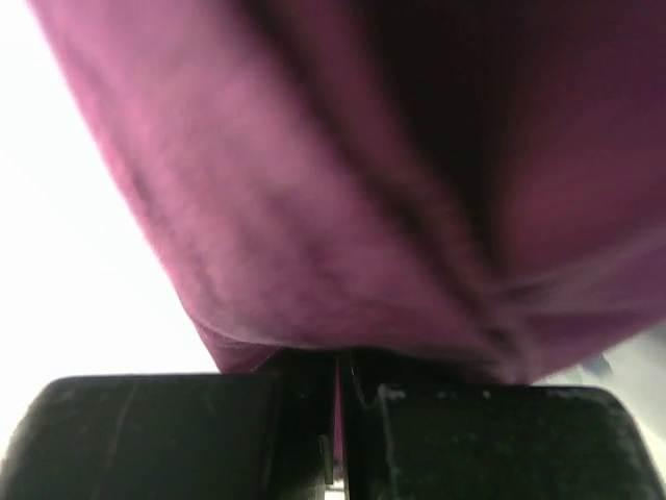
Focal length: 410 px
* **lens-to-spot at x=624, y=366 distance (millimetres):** 118
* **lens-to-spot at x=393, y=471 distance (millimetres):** 32
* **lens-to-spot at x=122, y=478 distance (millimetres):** 29
